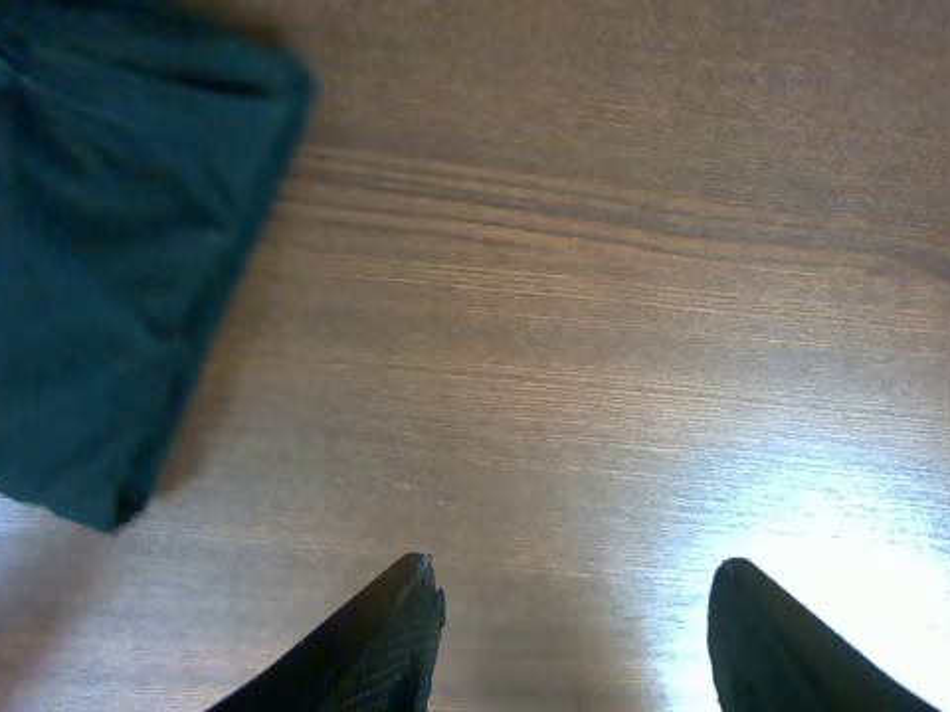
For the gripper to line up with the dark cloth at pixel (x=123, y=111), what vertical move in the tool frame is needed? 5.0 centimeters up
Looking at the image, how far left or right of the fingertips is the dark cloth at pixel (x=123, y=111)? 22.0 centimeters to the left
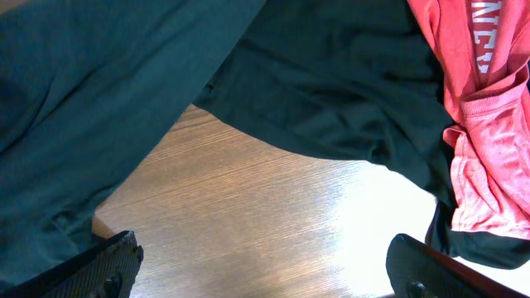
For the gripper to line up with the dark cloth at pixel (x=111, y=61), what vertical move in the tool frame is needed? 3.0 centimeters up
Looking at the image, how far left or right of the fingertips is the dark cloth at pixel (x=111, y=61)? 19.5 centimeters to the left
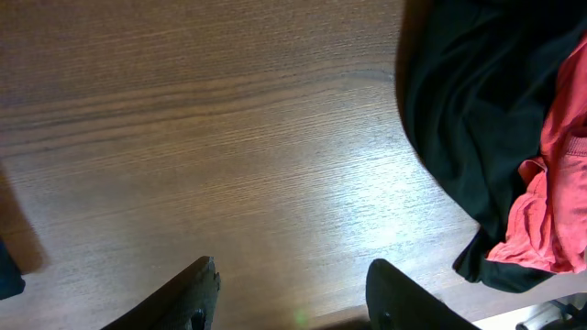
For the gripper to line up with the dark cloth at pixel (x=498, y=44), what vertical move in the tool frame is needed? 6.1 centimeters up
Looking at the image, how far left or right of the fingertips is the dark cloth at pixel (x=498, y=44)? 16.4 centimeters to the right
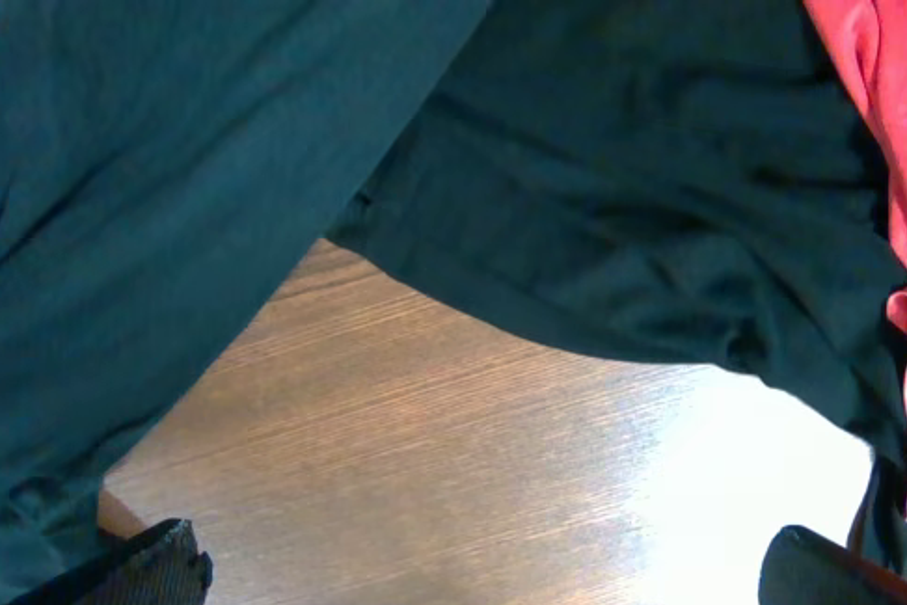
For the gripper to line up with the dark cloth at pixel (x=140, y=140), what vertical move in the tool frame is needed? 2.9 centimeters up
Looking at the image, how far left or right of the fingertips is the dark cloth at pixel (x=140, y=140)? 19.5 centimeters to the left
